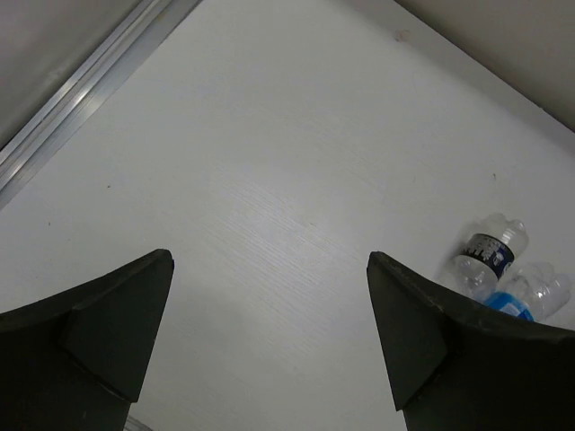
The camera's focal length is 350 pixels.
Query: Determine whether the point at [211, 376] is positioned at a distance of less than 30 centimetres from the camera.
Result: no
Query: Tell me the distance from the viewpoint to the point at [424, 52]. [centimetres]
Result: approximately 55.8 centimetres
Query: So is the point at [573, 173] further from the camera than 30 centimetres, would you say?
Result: yes
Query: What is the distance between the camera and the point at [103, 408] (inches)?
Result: approximately 3.8 inches
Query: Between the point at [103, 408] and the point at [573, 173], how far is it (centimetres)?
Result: approximately 71.4 centimetres
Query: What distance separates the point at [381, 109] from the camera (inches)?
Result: approximately 20.3 inches
